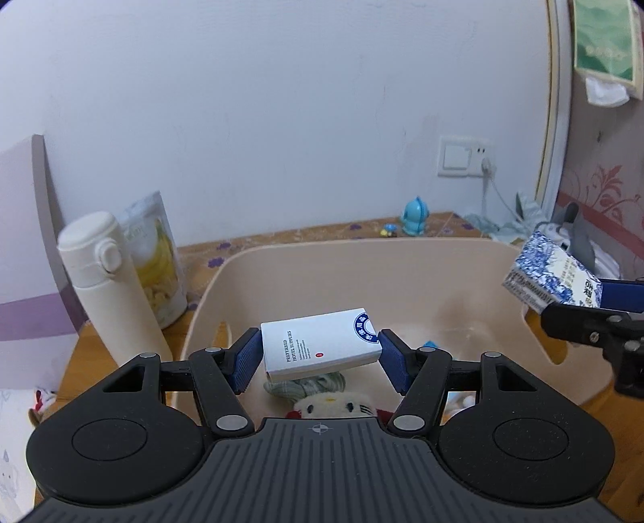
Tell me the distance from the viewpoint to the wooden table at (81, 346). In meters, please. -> 0.299 m
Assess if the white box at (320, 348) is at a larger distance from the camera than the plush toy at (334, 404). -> nope
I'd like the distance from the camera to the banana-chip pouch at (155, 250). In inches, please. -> 12.8 in
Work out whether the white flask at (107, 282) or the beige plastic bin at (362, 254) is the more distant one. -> the beige plastic bin
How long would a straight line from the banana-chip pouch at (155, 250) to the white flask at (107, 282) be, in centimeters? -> 13.2 cm
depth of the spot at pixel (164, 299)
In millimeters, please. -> 333 mm
